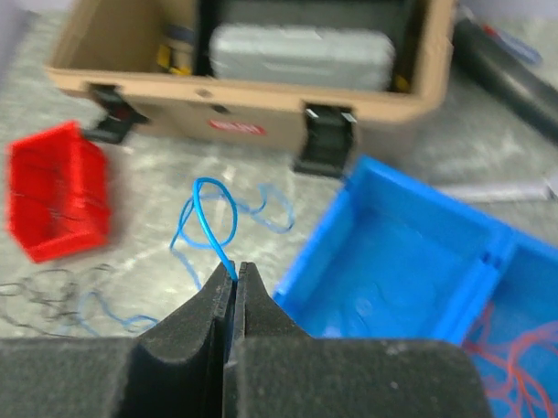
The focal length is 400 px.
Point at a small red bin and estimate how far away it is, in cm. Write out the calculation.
Location: (58, 164)
Edge pixels: (52, 128), (61, 256)
Size in the image = √((61 - 52)² + (256 - 128)²) = 128 px
Real size ≈ 18.7 cm
Distance = focal length · real size / size in the image = 400 · 18.7 / 128 = 58.4 cm
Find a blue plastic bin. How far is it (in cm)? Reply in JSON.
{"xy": [408, 260], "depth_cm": 47.2}
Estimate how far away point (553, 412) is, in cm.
39.1
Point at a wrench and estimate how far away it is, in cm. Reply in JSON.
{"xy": [545, 189], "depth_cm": 45.6}
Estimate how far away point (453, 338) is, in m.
0.34
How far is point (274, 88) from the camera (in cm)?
38.6
